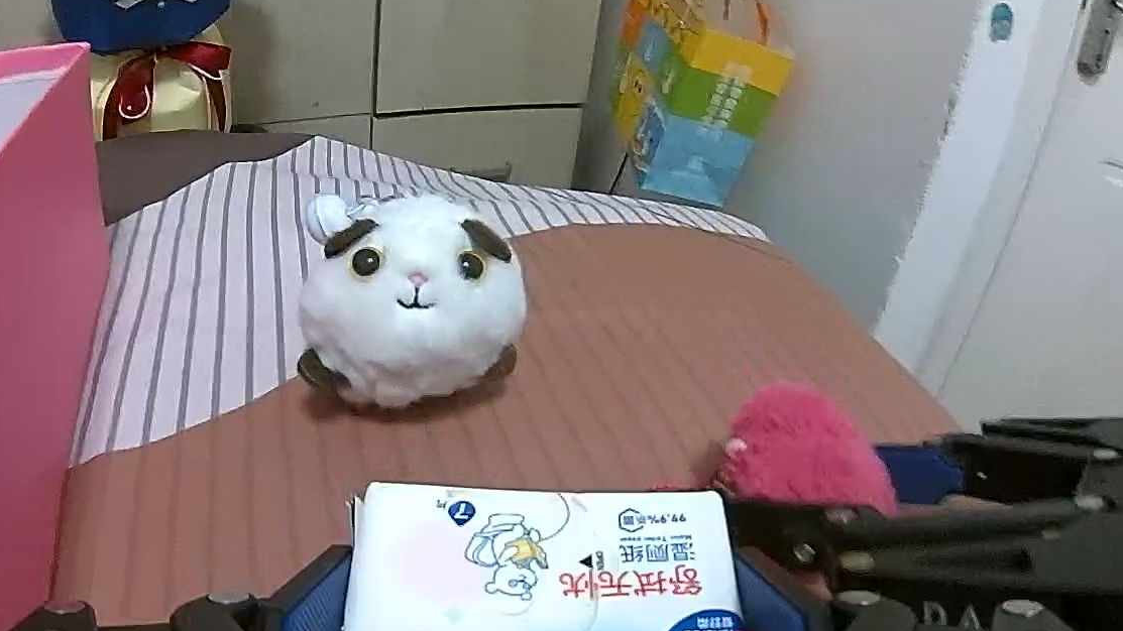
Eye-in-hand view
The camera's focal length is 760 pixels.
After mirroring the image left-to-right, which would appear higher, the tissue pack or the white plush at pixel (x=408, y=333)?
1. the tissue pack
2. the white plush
2

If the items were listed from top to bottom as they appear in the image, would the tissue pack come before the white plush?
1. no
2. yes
1

